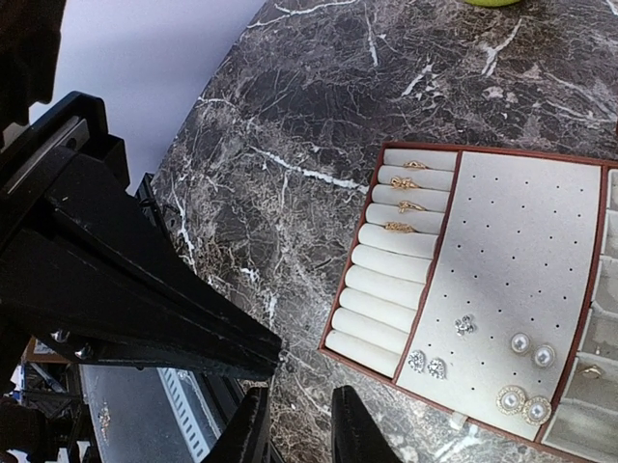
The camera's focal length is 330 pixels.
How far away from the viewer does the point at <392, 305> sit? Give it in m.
approximately 0.19 metres
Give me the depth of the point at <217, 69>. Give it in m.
approximately 0.54 metres
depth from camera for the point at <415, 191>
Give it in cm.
approximately 21 centimetres
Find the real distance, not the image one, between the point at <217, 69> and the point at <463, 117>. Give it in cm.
approximately 47 centimetres
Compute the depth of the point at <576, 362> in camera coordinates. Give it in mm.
approximately 113 millimetres
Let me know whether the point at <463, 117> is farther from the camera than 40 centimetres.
nope
